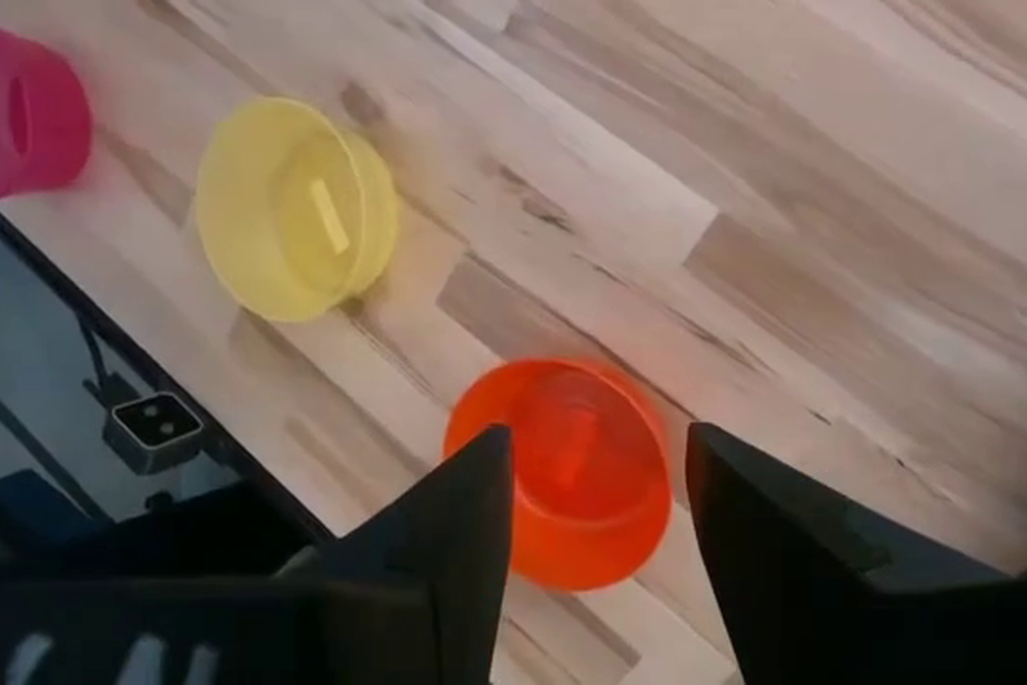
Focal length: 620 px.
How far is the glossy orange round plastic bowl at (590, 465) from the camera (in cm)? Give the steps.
True span ≈ 12.5 cm
Edges: (509, 364), (633, 572)
Span in the image = √((633 − 509)² + (572 − 364)²) = 242 px
Distance from the camera = focal length × true span / span in the image = 620 × 12.5 / 242 = 32.0 cm
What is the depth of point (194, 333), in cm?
43.9
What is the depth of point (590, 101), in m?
0.309
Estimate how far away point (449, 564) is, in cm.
6.3
